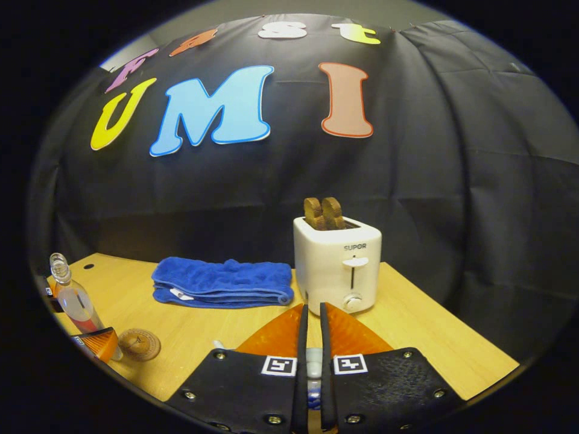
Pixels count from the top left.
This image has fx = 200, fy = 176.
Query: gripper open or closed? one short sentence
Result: The gripper is nearly closed, with just a narrow gap between the fingers.
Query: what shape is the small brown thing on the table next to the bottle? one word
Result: round
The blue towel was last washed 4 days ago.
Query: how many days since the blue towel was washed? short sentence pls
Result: The blue towel was last washed 4 days ago.
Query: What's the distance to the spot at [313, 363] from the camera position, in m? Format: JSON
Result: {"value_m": 0.062}
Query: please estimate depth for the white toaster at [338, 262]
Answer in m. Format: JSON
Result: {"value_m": 0.264}
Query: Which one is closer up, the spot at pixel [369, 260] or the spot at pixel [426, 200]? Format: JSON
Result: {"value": "spot at pixel [369, 260]"}
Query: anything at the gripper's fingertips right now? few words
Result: nothing visible at the tips
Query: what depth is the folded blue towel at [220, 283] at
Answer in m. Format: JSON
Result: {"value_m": 0.366}
